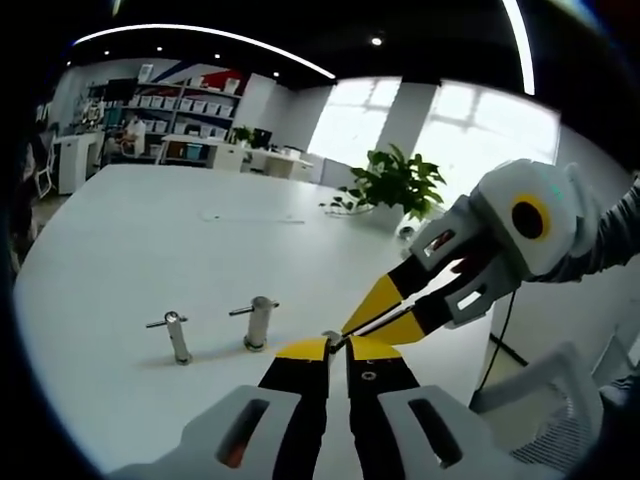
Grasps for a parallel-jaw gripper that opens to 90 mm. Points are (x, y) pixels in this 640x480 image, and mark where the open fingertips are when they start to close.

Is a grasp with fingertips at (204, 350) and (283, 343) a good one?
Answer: No

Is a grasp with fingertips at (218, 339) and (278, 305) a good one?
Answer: Yes

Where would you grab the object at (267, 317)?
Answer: [[220, 326], [286, 322]]

